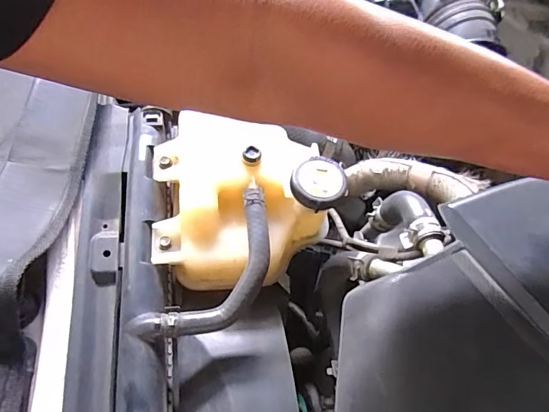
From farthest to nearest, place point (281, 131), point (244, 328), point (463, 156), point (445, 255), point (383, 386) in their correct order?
point (281, 131), point (244, 328), point (445, 255), point (383, 386), point (463, 156)

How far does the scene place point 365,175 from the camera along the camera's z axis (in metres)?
0.471

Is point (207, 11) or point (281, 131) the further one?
point (281, 131)

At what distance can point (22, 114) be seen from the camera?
1.493 ft

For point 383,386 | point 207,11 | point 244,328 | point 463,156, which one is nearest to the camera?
point 207,11

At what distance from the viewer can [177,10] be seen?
18.8 centimetres

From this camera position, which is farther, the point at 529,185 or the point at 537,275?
the point at 529,185

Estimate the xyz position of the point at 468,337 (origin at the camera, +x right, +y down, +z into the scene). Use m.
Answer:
(0.135, 0.092, 0.313)

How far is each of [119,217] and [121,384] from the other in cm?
16.0

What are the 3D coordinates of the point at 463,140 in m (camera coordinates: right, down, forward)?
(0.109, -0.038, 0.259)

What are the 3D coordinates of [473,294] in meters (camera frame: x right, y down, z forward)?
(0.146, 0.066, 0.330)

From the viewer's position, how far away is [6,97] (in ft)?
1.542

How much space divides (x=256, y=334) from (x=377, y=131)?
8.84 inches

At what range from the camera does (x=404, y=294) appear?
1.086ft

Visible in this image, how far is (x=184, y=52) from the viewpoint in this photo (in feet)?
0.654

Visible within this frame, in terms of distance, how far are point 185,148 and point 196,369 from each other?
0.213 meters

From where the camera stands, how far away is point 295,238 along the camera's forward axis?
431 millimetres

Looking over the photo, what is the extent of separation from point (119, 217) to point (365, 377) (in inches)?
10.44

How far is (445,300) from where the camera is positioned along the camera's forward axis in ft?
1.071

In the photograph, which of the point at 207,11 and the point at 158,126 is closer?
the point at 207,11

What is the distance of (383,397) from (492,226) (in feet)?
0.521

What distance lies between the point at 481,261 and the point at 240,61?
249 millimetres

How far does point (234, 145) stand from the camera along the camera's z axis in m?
0.433
